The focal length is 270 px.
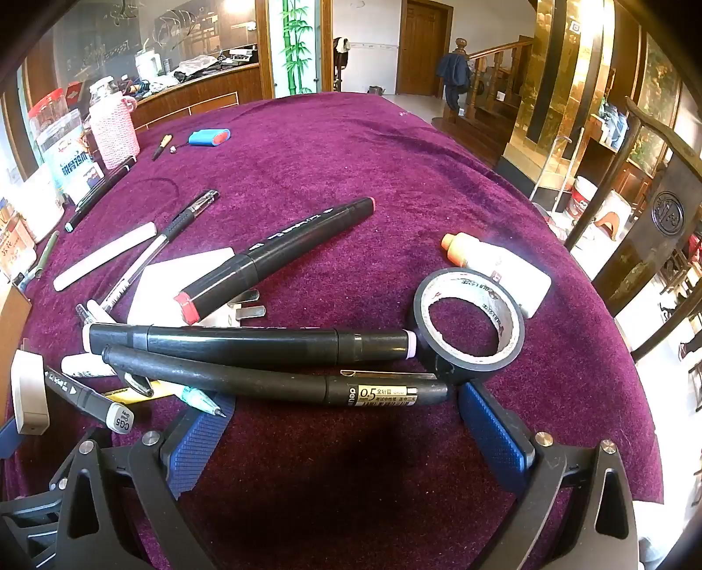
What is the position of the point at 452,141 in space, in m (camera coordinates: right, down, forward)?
(0.139, -0.211, 0.289)

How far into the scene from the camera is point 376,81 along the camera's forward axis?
3202mm

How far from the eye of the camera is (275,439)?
0.099 m

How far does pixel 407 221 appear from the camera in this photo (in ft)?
0.605

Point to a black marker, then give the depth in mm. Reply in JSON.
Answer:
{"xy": [250, 344], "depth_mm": 92}

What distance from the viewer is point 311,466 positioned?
0.093 metres

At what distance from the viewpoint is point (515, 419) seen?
0.075m

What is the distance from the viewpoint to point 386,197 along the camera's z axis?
20.3cm

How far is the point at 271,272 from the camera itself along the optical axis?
0.424 ft

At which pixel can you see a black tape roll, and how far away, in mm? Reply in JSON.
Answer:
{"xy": [470, 327], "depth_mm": 132}

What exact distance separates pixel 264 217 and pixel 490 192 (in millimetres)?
193

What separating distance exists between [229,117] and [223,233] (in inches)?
15.12

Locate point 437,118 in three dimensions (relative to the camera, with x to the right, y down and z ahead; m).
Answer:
(1.090, -2.222, 2.560)

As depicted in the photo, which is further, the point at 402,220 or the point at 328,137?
the point at 328,137

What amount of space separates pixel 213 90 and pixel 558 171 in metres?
2.069

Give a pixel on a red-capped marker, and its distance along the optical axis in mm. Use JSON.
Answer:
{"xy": [277, 259], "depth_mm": 129}

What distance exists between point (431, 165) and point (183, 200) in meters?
0.251

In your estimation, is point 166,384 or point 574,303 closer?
point 166,384

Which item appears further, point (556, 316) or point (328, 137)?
point (328, 137)

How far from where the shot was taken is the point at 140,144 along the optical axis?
0.359 meters

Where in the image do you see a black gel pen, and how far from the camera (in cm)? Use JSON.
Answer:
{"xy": [281, 379], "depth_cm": 8.8}
